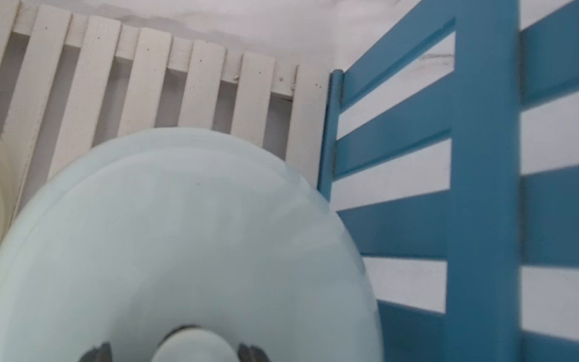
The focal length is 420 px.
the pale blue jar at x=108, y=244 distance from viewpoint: 10.0 cm.
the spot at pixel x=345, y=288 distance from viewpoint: 12.0 cm.
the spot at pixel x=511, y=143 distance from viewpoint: 13.2 cm.
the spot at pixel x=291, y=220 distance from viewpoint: 11.8 cm.
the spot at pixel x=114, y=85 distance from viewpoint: 23.0 cm.
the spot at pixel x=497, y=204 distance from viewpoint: 13.0 cm.
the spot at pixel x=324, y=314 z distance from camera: 11.5 cm.
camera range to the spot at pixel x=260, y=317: 10.7 cm.
